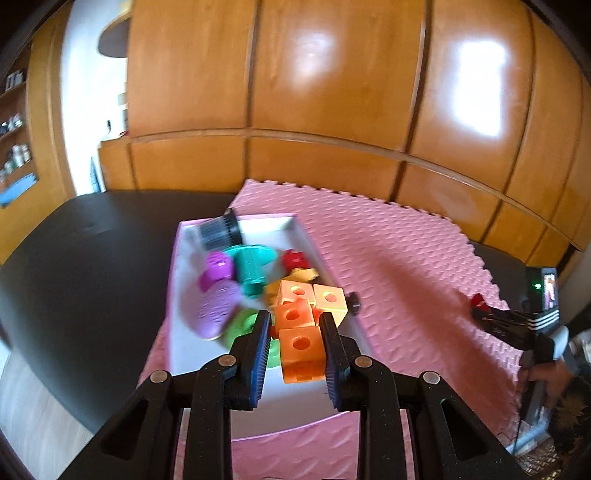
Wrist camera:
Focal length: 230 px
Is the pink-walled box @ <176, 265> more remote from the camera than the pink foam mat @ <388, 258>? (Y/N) N.
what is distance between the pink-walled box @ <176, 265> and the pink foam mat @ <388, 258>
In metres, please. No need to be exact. 0.32 metres.
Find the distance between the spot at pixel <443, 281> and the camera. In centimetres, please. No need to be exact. 34 centimetres.
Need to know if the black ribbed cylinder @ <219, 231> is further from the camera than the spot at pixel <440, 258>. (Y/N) N.
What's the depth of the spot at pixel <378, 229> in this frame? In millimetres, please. 430 millimetres.
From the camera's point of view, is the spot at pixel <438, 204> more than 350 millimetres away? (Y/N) Y.
